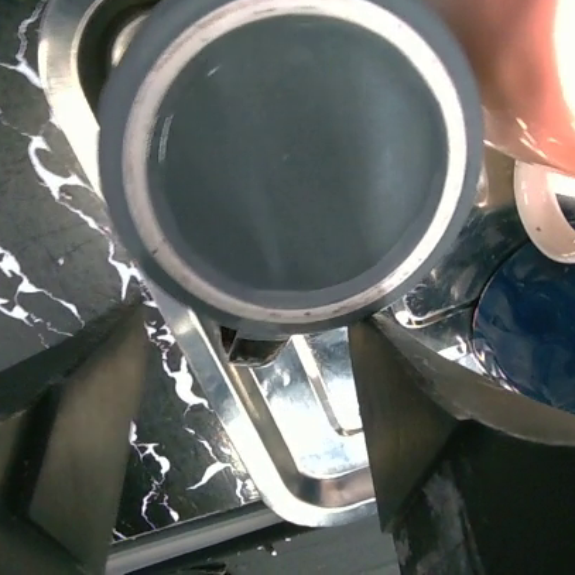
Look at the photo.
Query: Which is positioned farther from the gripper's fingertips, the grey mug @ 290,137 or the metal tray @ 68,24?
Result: metal tray
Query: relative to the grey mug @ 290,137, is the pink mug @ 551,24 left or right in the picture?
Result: right
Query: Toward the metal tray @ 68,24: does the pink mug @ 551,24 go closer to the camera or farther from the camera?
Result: farther
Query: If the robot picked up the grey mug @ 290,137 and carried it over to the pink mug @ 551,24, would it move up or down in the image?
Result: up
